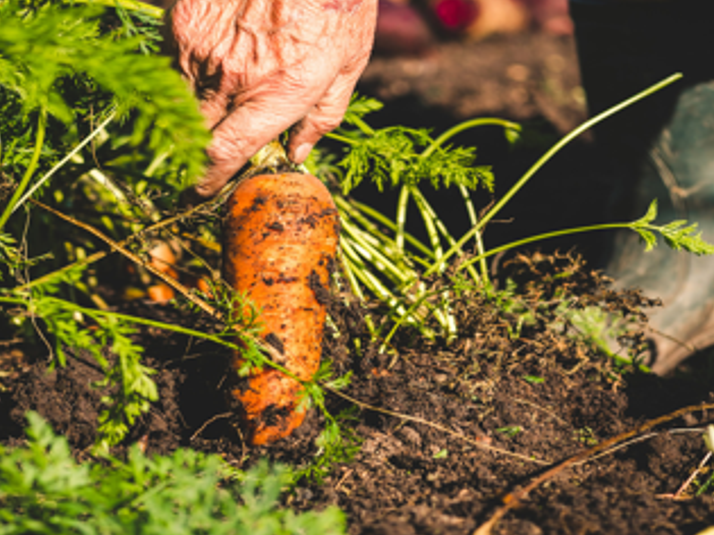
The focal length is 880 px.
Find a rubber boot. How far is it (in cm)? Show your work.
Pixel: (685, 159)
Endpoints: (663, 5), (708, 345)
Size in pixels = √((708 − 663)² + (345 − 5)²) = 343 px
Actual size ≈ 23.9 cm
Distance from the camera = focal length × actual size ÷ size in pixels = 880 × 23.9 ÷ 343 = 61.3 cm
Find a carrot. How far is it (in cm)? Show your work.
Pixel: (279, 289)
Endpoints: (273, 440), (286, 173)
Size in pixels = √((286 − 273)² + (440 − 173)²) = 267 px
Actual size ≈ 13.6 cm
Distance from the camera = focal length × actual size ÷ size in pixels = 880 × 13.6 ÷ 267 = 44.8 cm
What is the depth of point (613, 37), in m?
0.613
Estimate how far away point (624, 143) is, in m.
0.632
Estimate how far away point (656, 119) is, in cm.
61.6
